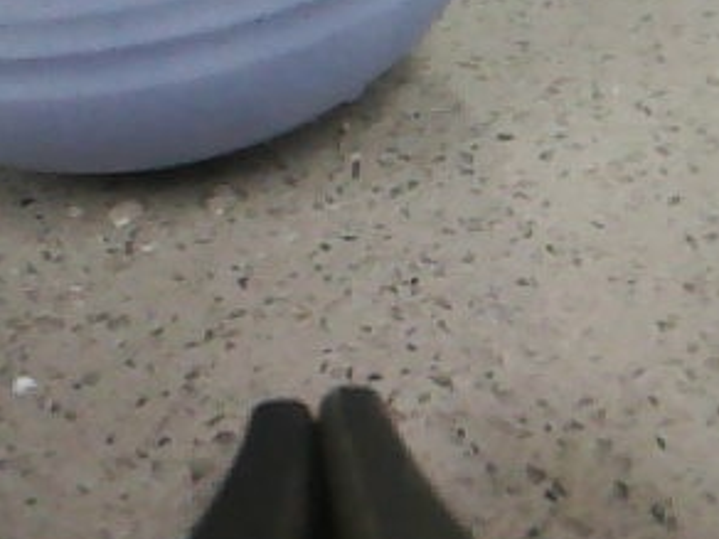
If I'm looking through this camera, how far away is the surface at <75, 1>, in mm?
Around 144 millimetres.

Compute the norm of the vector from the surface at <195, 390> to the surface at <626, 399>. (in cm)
Around 5.9 centimetres.

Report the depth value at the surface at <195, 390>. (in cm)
Around 17.2 centimetres.

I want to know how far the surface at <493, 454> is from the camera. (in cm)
Around 16.1 centimetres.

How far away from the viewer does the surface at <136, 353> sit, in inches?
Around 7.0 inches.

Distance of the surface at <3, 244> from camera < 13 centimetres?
No.

